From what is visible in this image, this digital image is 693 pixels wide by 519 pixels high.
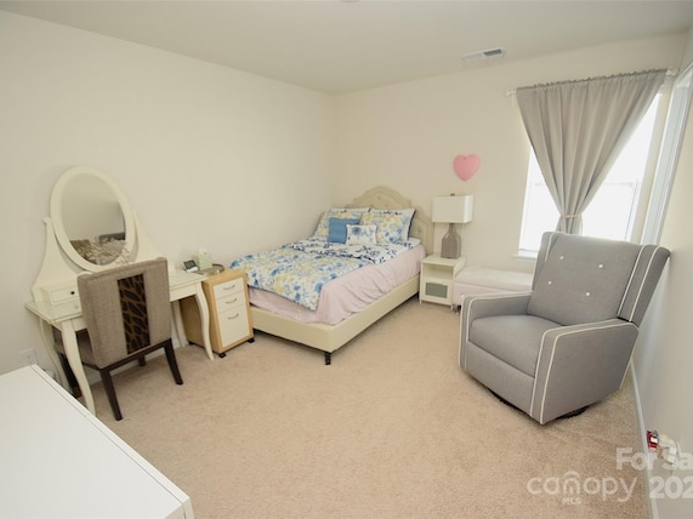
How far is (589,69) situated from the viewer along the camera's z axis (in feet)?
8.81

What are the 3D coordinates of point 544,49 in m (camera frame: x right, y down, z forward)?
(1.63, -1.73, 2.66)

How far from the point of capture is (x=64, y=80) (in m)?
2.12

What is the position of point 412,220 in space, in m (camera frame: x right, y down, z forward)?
(0.78, -0.47, 3.85)

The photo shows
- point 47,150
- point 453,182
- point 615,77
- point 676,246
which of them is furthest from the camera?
point 453,182

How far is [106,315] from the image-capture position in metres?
1.90

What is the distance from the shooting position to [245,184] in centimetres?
331

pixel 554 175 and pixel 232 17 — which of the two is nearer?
pixel 232 17

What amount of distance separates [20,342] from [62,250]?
62 cm

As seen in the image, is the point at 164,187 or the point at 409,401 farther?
the point at 164,187

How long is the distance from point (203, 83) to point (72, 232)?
5.19 ft

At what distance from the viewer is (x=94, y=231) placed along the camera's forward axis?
235 cm

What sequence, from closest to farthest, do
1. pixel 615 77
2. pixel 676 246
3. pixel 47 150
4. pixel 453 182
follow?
pixel 676 246
pixel 47 150
pixel 615 77
pixel 453 182

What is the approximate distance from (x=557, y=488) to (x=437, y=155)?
3.05 meters

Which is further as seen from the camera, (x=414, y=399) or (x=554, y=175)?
(x=554, y=175)

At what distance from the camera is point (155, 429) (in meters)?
1.95

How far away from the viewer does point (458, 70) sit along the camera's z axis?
321 cm

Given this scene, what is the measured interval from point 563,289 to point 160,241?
3011mm

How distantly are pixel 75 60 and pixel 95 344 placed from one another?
71.5 inches

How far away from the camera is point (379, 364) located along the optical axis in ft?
8.24

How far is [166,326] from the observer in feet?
7.31

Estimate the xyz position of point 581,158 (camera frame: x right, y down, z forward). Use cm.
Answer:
(202, -87, 276)

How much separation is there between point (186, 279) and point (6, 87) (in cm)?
148
